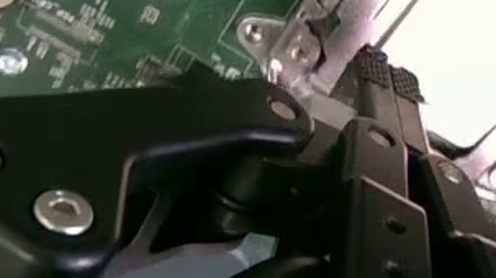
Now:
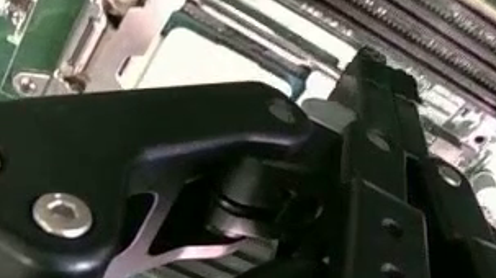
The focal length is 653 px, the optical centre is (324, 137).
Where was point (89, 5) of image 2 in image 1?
out of view
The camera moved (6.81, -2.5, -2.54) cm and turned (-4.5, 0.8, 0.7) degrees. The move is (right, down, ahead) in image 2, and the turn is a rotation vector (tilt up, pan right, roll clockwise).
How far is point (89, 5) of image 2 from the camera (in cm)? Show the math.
Same point in image 1: out of view, so can't triangulate
Depth by eye: about 17.3 cm
